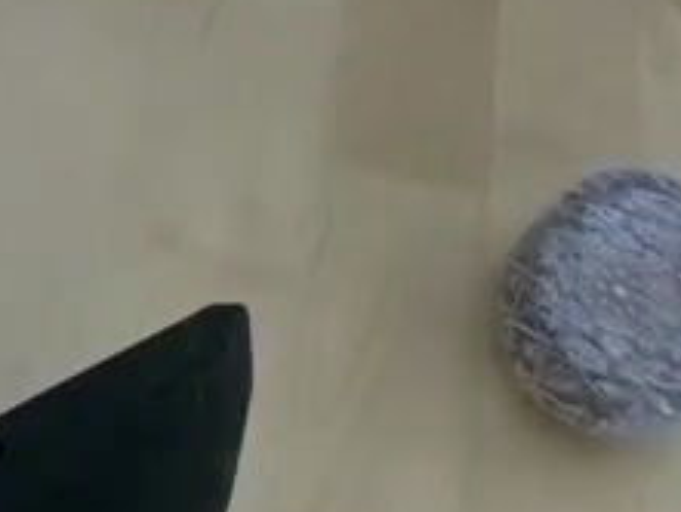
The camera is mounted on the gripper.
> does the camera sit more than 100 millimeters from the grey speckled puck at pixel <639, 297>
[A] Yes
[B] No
[A] Yes
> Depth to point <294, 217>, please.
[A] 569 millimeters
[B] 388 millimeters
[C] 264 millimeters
[C] 264 millimeters
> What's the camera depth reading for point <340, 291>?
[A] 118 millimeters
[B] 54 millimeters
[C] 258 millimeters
[C] 258 millimeters
